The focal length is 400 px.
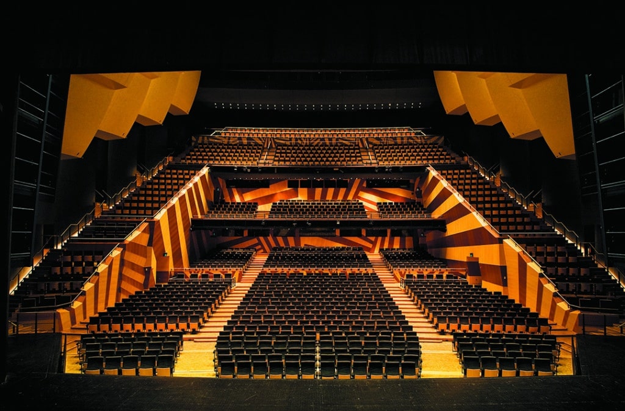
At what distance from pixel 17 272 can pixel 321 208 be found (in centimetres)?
1558

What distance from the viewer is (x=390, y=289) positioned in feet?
53.3

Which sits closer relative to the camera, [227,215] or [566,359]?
[566,359]

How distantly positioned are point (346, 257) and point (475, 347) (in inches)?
532

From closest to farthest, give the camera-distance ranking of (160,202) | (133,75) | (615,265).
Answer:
(615,265) < (133,75) < (160,202)

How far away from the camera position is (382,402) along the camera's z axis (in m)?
4.30

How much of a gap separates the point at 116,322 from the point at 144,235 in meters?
5.57

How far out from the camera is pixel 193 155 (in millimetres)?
25016

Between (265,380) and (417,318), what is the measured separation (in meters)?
8.17

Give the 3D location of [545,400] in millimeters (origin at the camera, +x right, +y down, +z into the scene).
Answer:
(2549, 2135, 4332)

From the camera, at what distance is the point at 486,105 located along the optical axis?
1916cm

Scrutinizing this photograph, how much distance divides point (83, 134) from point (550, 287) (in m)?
16.4

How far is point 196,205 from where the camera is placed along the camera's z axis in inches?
838

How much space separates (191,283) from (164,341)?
298 inches

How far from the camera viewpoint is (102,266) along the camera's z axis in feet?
42.5

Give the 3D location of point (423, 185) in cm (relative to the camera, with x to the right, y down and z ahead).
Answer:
(695, -128, 2483)

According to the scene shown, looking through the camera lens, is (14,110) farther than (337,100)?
No

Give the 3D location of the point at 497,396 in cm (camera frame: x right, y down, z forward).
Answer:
(208, 215, 445)

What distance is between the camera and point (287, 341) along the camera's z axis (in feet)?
26.1

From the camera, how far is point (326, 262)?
20.0m

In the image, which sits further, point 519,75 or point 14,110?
point 519,75

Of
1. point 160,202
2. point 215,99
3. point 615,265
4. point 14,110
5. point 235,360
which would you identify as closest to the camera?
point 14,110

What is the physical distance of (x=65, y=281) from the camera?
12453mm
